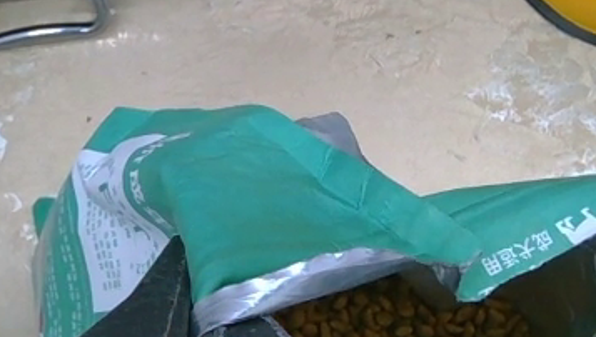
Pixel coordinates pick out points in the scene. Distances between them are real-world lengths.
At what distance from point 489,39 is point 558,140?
0.08m

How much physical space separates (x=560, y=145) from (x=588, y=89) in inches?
1.82

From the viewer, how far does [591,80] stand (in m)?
0.51

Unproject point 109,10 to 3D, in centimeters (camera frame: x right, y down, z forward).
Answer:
(-13.4, -11.2, 49.5)

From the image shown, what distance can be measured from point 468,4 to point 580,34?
0.08 metres

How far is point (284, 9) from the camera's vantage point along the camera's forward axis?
1.655ft

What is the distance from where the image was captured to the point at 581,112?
0.51 m

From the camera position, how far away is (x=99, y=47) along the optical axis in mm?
491

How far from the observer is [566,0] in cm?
50.3

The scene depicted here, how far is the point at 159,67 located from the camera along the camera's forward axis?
492 mm

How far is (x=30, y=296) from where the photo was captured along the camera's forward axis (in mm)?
464

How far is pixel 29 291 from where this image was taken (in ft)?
1.52

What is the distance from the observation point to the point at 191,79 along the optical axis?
0.49 metres

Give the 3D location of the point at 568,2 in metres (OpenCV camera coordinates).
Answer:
(0.185, -0.115, 0.503)

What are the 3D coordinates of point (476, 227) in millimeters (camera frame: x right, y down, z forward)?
(34, 11, 143)
